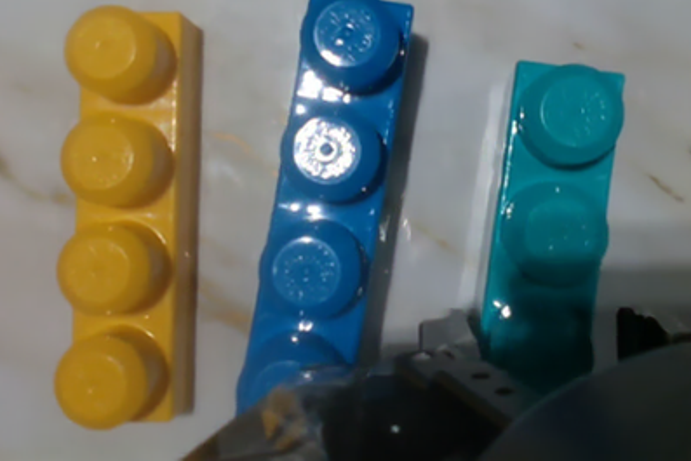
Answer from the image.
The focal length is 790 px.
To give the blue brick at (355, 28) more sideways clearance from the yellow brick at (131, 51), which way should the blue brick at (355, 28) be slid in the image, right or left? right
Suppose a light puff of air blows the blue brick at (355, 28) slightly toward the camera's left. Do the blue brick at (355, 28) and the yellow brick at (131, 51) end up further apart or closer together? closer together
